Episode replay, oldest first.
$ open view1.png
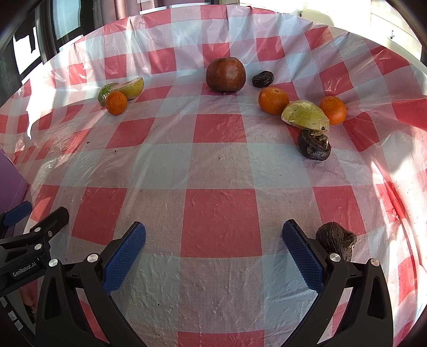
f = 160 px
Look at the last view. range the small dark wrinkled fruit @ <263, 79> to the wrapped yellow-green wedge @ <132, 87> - 21.9 cm
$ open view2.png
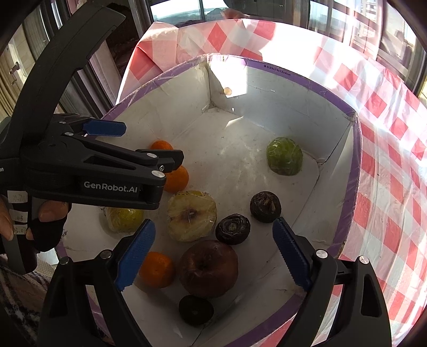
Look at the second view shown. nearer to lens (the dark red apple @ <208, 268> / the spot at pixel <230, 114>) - the dark red apple @ <208, 268>
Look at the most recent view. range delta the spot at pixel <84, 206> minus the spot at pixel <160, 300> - 3.2 cm
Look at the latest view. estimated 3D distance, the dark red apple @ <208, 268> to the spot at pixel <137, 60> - 27.6 cm
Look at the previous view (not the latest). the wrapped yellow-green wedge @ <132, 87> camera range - 21.3 cm
